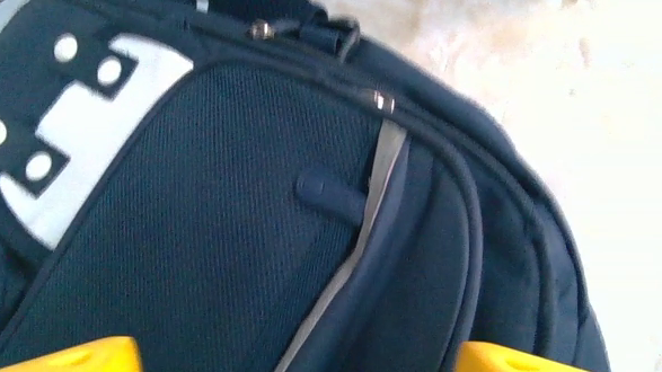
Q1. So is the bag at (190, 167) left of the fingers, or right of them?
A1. Left.

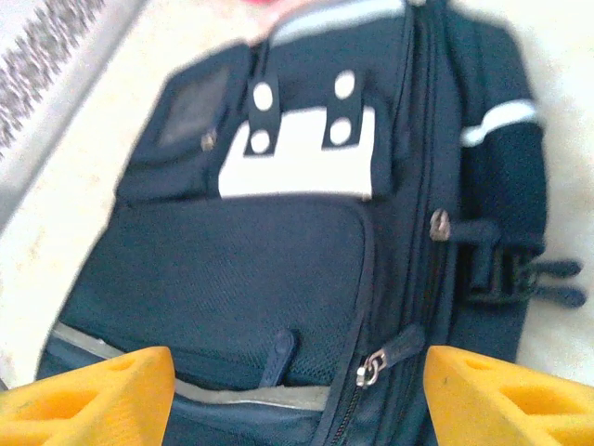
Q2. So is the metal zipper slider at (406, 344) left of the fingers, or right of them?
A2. Right.

